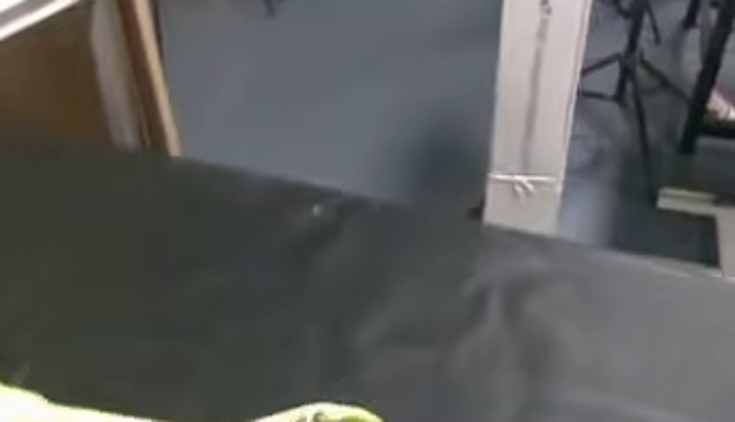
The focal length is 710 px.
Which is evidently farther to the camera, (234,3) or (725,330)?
(234,3)

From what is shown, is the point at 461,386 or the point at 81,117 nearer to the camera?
the point at 461,386

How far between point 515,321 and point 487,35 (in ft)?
8.807

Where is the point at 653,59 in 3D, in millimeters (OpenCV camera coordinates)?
(998, -526, 2713)

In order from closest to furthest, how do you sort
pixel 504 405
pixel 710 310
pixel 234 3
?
pixel 504 405 → pixel 710 310 → pixel 234 3

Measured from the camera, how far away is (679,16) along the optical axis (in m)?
3.084

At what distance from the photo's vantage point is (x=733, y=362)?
0.382 meters

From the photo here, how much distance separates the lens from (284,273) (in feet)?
1.447

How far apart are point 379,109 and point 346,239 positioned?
2.024 meters

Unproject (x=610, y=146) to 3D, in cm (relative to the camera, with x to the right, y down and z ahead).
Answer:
(69.1, -18.1, 218.3)

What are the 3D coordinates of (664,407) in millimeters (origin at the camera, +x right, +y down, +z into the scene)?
(142, 96, 356)

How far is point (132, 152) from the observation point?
0.570 m

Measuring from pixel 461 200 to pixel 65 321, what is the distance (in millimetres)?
1652

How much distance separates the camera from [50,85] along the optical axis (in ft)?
4.825

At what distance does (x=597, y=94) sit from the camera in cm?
242.0

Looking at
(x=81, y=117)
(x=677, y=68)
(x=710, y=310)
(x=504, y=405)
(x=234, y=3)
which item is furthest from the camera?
(x=234, y=3)

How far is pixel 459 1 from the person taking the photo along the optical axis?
3308mm

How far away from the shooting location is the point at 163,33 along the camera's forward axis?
3057 millimetres

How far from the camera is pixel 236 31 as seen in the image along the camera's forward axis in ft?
10.163

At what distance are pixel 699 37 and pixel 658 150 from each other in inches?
37.18

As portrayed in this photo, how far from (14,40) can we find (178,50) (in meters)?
1.471

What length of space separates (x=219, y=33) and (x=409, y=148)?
127.3 cm

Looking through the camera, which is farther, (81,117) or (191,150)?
(191,150)
